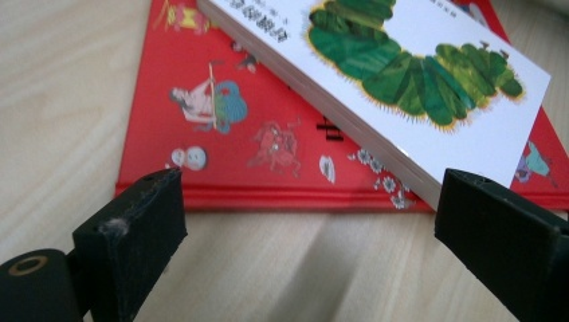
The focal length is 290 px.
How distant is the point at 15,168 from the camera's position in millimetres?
110

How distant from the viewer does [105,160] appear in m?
0.119

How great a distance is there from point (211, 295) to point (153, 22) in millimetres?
129

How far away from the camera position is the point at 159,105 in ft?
0.408

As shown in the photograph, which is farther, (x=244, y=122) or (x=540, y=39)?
(x=540, y=39)

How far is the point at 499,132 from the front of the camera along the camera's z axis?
0.481 feet

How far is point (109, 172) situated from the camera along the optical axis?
0.118 meters

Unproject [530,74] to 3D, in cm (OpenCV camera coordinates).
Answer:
(14.9, -5.2, 17.4)

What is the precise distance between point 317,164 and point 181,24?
0.097 meters

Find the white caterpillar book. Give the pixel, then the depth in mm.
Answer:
(430, 86), 149 mm

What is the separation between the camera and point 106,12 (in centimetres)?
15.0

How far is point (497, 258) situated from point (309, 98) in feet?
0.320

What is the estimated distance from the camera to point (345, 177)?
0.434ft

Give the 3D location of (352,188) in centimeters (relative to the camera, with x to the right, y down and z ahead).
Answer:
(3.0, 1.2, 13.1)

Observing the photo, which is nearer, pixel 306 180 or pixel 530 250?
pixel 530 250

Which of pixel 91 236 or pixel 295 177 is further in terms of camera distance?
pixel 295 177

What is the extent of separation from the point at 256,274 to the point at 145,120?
3.06 inches

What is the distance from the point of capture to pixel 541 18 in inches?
10.39
